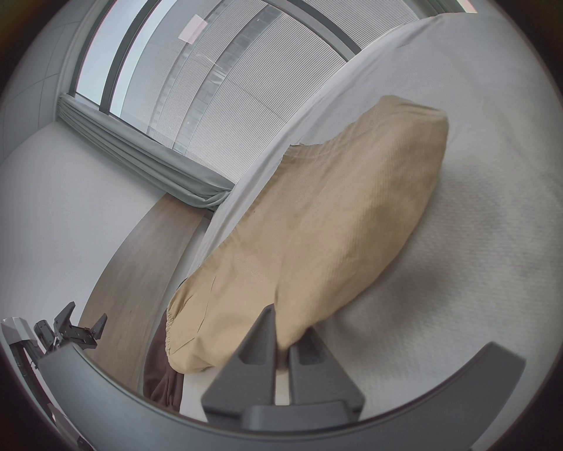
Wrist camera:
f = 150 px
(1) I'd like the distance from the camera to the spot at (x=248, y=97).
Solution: About 0.842 m.
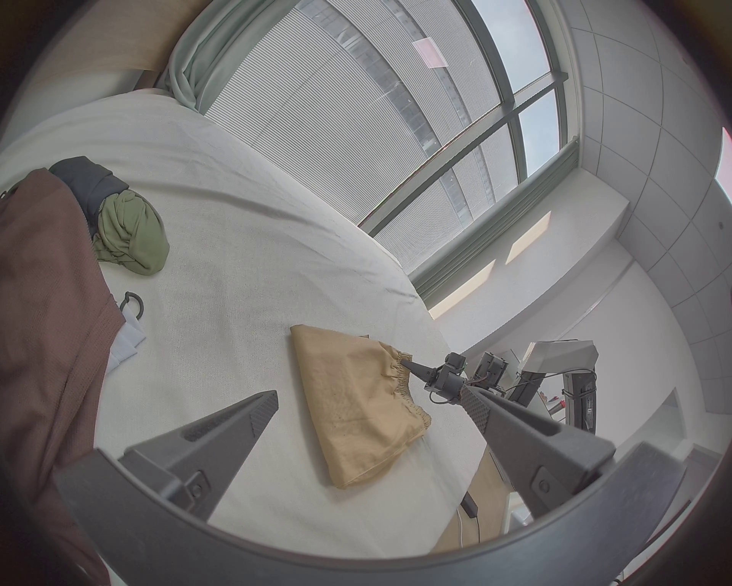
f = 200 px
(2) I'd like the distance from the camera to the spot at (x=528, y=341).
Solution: About 1.969 m.
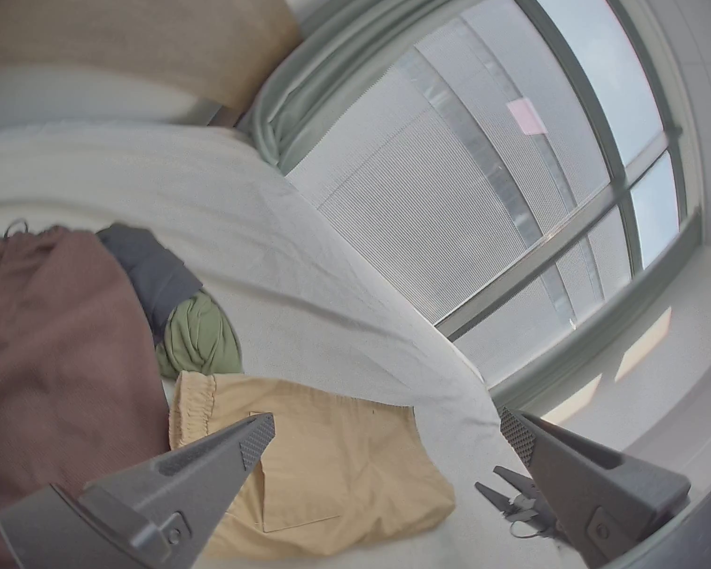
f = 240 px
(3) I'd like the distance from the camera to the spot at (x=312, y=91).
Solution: About 0.808 m.
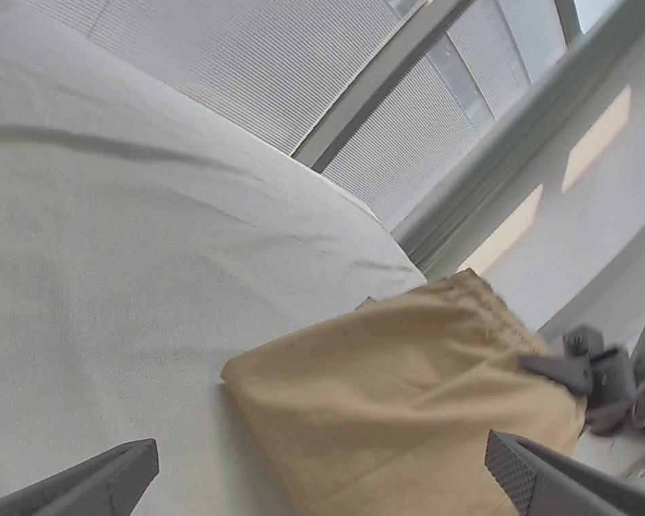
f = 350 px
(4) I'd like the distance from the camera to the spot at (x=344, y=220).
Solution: About 1.148 m.
